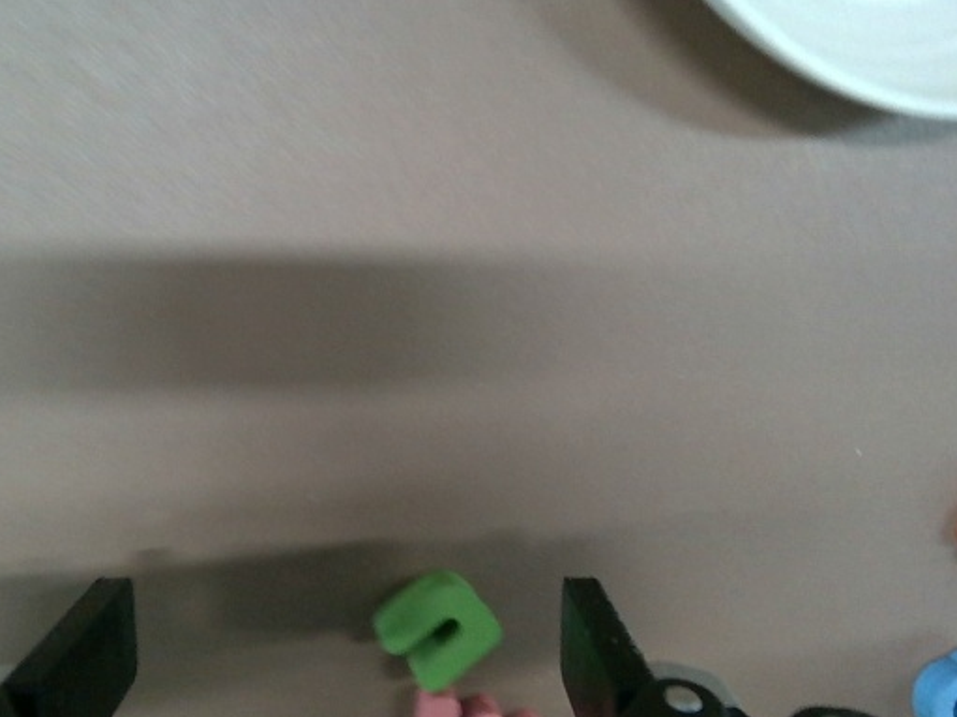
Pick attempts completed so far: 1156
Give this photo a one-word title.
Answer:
Gripper
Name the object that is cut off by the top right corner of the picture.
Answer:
Part of a white, round-edged dish
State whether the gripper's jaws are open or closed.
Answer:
The gripper's jaws are open.
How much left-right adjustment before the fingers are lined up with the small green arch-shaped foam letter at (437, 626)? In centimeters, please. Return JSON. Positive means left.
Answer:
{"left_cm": -2.1}
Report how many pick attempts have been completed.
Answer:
1156 pick attempts
